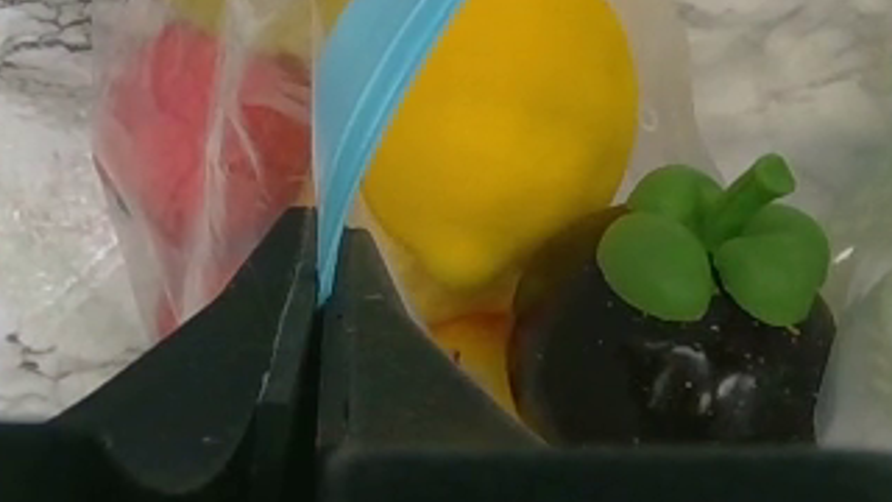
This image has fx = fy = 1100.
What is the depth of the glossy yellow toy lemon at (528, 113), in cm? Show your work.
True span ≈ 7.4 cm
Opposite edges: (424, 271), (604, 1)
Apparent span = √((604 - 424)² + (271 - 1)²) = 324 px
Distance = focal length × true span / apparent span = 1100 × 7.4 / 324 = 25.1 cm
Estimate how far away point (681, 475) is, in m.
0.032
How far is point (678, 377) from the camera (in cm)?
20.2
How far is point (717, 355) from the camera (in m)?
0.203
